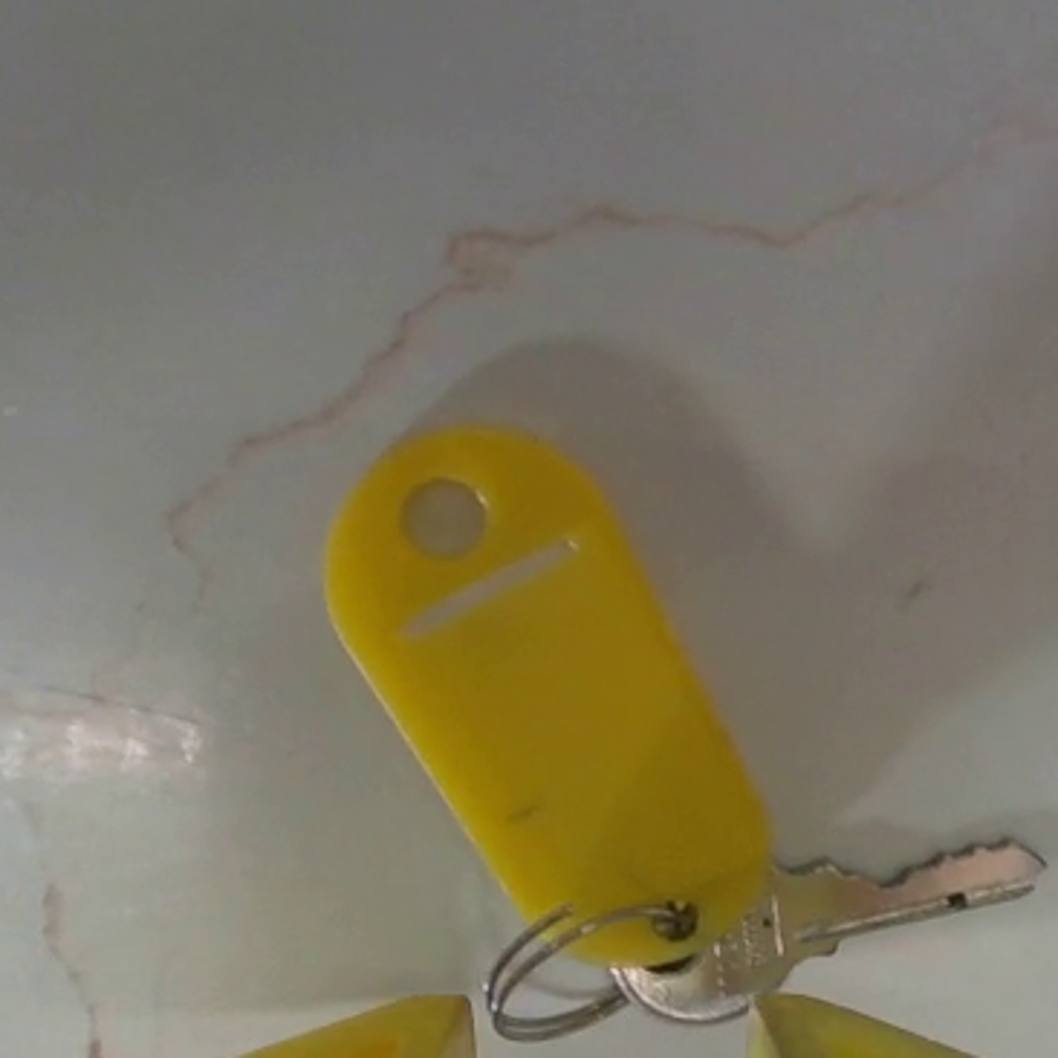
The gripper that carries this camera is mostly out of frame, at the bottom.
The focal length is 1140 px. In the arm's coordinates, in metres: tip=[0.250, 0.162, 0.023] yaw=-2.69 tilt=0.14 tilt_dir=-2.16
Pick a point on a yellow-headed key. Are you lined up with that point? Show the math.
Yellow-headed key: pixel (492, 602)
Spot straight below the gripper: (602, 985)
Gap right in the image ≈ -0.008 m
Gap up in the image ≈ 0.038 m
Image right, in the arm's axes = (cos(yaw), sin(yaw)) = (cos(-2.69), sin(-2.69)) = (-0.900, -0.436)
Image up, in the arm's axes = (-sin(yaw), cos(yaw)) = (0.436, -0.900)
Move = gap right × image right + gap up × image up = -0.008 × (-0.900, -0.436) + 0.038 × (0.436, -0.900) = (0.024, -0.031) m
New position = tip + move = (0.250, 0.162) + (0.024, -0.031) = (0.274, 0.131) m
Distance to move = √(0.024² + (-0.031)²) = 0.039 m
Lined up (within 0.02 m)? 0.039 ≥ 0.02, so no
